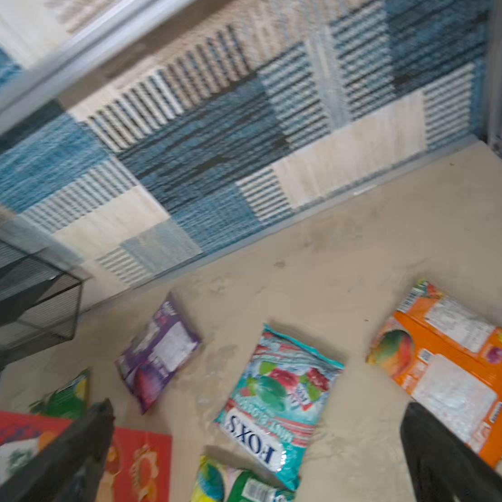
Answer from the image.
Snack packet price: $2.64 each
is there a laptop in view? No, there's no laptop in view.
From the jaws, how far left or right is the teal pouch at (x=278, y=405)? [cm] right: 3.2 centimeters
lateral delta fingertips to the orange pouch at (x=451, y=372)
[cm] right: 21.2 centimeters
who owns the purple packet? Can't tell who owns it from the photo.
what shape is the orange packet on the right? It's roughly rectangular.
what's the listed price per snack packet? $2.64 each
